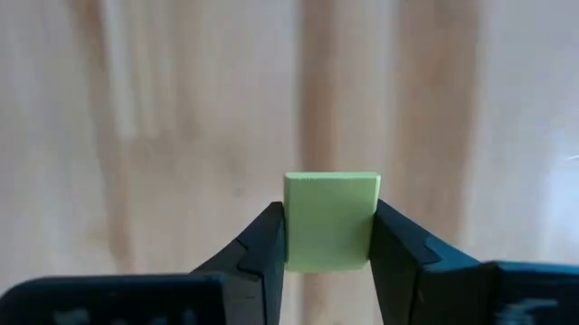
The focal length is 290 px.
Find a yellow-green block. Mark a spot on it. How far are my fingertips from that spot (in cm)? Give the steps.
Where the fingertips would meet: pixel (323, 213), depth ≈ 10.9 cm
Yellow-green block: pixel (330, 199), depth ≈ 9.3 cm
Ahead = object depth - fingertip depth = 9.3 - 10.9 = -1.6 cm
Right of the fingertips ≈ 0.1 cm
Down from the fingertips ≈ -0.7 cm
Distance = √(ahead² + right² + down²) = √((-1.6)² + 0.1² + (-0.7)²) = 1.7 cm
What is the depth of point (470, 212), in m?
0.15
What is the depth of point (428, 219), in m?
0.15
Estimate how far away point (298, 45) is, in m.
0.13
